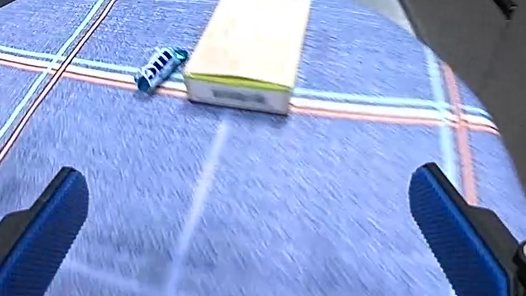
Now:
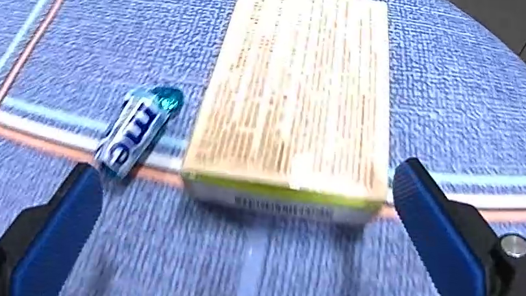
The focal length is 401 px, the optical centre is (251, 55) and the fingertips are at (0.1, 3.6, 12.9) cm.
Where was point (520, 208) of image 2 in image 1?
[396, 116]
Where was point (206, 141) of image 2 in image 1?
[199, 56]
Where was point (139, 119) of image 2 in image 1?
[162, 57]
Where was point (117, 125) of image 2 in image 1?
[149, 61]
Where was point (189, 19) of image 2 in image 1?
[194, 17]
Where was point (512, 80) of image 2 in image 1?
[404, 48]
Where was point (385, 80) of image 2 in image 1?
[300, 34]
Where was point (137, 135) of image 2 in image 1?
[161, 65]
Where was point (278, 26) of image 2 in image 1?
[242, 11]
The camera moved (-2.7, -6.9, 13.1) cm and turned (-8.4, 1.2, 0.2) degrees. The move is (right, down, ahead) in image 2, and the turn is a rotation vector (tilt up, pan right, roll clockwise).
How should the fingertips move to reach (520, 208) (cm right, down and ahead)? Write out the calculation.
Match in image 1: (396, 116)
Lens distortion: too large to triangulate
Depth by eye ≈ 14.6 cm
Right of the camera ≈ 12.5 cm
Down from the camera ≈ 7.1 cm
Offset = (right, down, depth) - fingertips = (12.5, 7.1, 14.6) - (0.1, 3.6, 12.9) = (12.4, 3.5, 1.7) cm
Would closing now pinch that exact spot? no
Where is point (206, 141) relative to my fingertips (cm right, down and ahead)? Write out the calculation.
Match in image 1: (199, 56)
Lens distortion: small
Corrected for the turn = (199, 56) rotated by (8.4, -1.2, -0.2) degrees = (190, -3)
Parallax in y = -3 - 141 = -144 px
Pixels from centre = -3 - 55 = -58 px
Depth = (focal length · move down - pixels from centre · move ahead) / parallax = (401 · (-6.9) - (-58) · 13.1) / (-144) = (-2766.9 - (-759.8)) / (-144) = -2007.1 / (-144) = 13.9 cm
Right of the camera = (x - centre x) · depth / focal length = (206 - 251) · 13.9 / 401 = -1.6 cm
Down from the camera = (y - centre y) · depth / focal length = (141 - 55) · 13.9 / 401 = 3.0 cm
Offset = (right, down, depth) - fingertips = (-1.6, 3.0, 13.9) - (0.1, 3.6, 12.9) = (-1.7, -0.6, 1.0) cm
Would closing now pinch that exact spot? maybe
